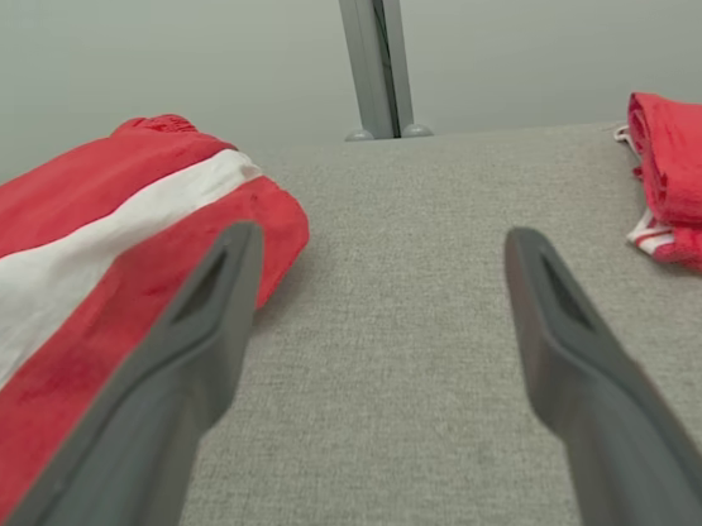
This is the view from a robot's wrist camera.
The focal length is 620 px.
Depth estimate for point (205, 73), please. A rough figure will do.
740 millimeters.
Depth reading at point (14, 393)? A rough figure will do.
206 millimeters.
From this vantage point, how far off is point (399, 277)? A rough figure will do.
290 millimeters.
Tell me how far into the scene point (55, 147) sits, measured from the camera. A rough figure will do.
841 millimeters.
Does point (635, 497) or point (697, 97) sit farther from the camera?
Point (697, 97).
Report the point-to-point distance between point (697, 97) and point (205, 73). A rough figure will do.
568 millimeters.
